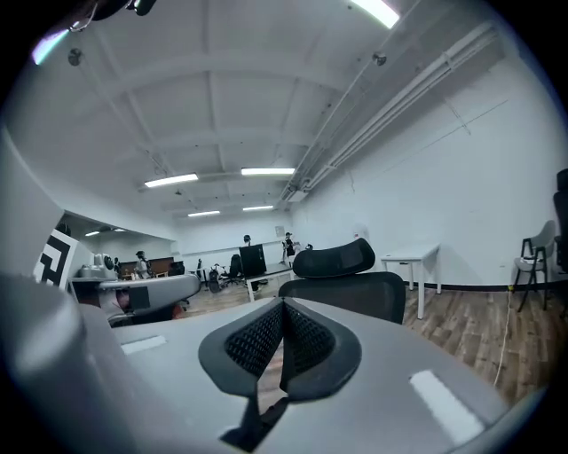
pixel <193, 158> depth from viewpoint	2.83m
viewer distance to pixel <318, 160>	3.74m
pixel <264, 147> z-depth	3.16m
